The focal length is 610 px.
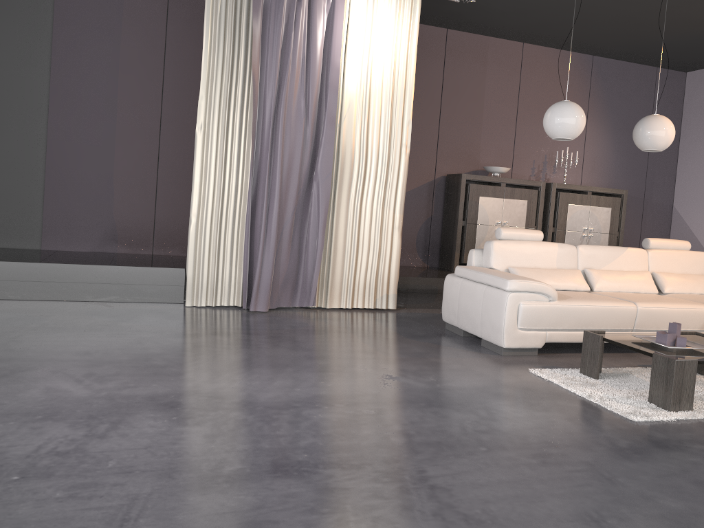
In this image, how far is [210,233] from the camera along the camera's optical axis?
199 inches

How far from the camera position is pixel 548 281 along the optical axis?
4744 mm

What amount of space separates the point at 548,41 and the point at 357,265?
3689 mm

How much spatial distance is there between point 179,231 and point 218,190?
1.25m

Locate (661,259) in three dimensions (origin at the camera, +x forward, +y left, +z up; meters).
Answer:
(5.32, -2.71, -0.22)

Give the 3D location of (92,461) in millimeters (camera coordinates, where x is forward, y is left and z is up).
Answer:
(2091, 891, -782)

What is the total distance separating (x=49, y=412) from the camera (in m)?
2.51

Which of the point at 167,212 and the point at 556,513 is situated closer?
the point at 556,513

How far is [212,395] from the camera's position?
9.42ft

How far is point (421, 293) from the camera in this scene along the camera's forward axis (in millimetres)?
5871

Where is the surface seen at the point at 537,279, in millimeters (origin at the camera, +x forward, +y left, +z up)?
(4721, -1442, -353)

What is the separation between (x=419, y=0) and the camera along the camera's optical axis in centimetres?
549

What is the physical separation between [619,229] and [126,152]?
5631 millimetres

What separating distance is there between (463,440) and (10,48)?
5312mm

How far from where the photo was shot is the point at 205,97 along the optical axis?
498 centimetres

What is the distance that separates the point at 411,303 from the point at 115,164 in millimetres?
3145

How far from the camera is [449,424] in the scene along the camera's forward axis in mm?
2729

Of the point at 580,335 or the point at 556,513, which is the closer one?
the point at 556,513

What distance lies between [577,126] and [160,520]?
12.7ft

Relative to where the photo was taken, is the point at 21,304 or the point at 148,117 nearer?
the point at 21,304

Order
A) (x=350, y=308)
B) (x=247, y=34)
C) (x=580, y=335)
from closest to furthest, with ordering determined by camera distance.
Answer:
(x=580, y=335)
(x=247, y=34)
(x=350, y=308)

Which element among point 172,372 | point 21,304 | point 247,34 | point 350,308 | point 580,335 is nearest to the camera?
point 172,372

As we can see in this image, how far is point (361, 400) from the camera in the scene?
9.75ft
